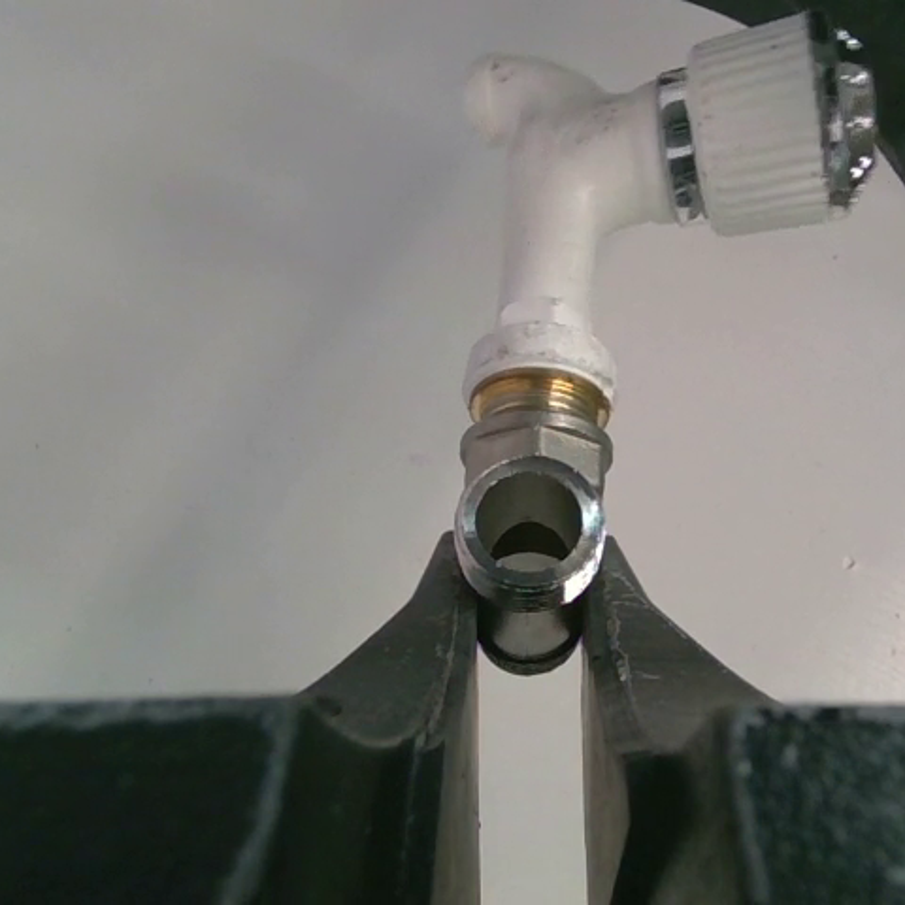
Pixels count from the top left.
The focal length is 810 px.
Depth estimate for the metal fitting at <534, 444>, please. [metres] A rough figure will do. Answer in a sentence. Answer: The metal fitting at <534, 444> appears at a camera distance of 0.13 m.
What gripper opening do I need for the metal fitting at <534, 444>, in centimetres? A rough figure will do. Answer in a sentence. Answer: To grasp the metal fitting at <534, 444>, the gripper must open about 2 cm.
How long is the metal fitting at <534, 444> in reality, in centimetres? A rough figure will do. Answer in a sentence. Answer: The object referred to as the metal fitting at <534, 444> is roughly 5 cm long.
